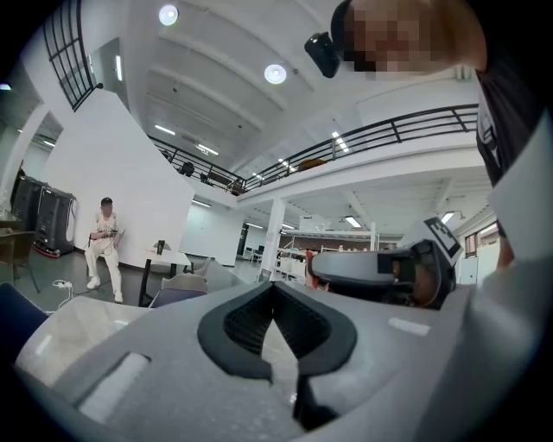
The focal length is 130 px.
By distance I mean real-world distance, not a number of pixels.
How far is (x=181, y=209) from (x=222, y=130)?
4.98m

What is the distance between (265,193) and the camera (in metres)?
3.62

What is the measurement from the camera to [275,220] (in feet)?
10.00

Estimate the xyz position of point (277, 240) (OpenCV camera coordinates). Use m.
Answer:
(0.064, 0.487, 3.017)

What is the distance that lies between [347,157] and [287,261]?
2220 mm

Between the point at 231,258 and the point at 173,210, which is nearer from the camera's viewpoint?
the point at 173,210

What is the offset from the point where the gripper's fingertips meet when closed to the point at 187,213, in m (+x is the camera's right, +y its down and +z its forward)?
(-1.974, -0.188, 2.489)

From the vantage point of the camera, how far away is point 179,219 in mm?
2471

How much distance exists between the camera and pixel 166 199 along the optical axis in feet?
7.48

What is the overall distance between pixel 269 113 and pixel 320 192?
4455 millimetres

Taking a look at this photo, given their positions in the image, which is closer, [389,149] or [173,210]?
[389,149]

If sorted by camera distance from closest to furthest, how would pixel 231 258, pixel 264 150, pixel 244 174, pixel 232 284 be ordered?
pixel 232 284
pixel 264 150
pixel 231 258
pixel 244 174

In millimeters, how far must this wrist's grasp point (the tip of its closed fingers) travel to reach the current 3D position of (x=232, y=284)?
3904

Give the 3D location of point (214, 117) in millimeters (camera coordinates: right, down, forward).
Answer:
(-2674, -4535, 4617)

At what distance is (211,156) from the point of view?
273.33 inches

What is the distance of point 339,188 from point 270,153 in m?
5.44

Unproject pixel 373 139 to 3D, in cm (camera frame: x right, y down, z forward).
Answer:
(187.1, -152.7, 189.3)

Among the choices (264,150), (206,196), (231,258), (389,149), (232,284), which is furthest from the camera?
(231,258)

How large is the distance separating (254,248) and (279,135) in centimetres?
554.0

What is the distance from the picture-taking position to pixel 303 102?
11.853ft

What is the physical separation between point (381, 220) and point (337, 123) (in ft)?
13.21

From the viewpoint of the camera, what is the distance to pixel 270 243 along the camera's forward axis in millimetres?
2985

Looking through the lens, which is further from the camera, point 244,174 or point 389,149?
point 244,174

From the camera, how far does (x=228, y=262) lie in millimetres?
5771

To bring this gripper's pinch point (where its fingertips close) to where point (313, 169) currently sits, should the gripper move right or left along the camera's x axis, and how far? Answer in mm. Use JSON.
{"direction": "right", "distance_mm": 753}

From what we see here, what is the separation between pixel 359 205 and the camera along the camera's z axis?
9.806 feet

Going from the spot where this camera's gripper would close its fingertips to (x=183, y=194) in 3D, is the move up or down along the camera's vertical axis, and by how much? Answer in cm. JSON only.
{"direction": "up", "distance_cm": 61.3}
